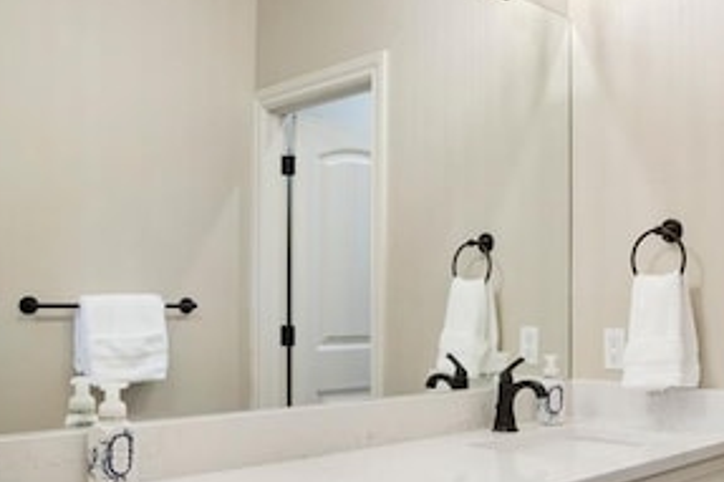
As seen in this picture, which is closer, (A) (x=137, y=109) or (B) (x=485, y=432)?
(A) (x=137, y=109)

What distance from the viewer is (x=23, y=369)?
1410 millimetres

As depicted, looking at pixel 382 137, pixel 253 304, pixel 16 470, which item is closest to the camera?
pixel 16 470

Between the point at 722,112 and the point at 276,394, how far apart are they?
4.17 feet

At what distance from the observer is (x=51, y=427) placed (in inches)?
56.3

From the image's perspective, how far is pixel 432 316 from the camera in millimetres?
2069

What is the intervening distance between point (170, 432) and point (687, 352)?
3.96 feet

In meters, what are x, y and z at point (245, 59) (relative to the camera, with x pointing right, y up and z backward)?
(-0.21, 0.34, -1.70)

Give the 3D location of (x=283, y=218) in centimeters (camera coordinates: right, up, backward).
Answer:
(-15, 4, -176)

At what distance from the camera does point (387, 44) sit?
2005mm

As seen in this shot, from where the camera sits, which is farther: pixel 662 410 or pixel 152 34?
pixel 662 410

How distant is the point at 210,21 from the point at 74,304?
0.59 metres

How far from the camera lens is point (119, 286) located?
4.95ft

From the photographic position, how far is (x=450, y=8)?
7.05 feet

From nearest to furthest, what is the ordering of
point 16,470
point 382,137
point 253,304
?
1. point 16,470
2. point 253,304
3. point 382,137

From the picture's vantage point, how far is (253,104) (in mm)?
1703

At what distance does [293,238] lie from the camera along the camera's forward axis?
5.82 ft

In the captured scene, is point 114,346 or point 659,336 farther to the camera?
point 659,336

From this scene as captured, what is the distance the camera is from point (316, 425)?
69.2 inches

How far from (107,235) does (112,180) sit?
10cm

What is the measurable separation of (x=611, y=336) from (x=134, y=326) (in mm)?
1256

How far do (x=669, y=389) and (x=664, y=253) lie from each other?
1.17 feet

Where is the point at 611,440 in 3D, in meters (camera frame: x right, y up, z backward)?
(0.61, -0.49, -1.93)
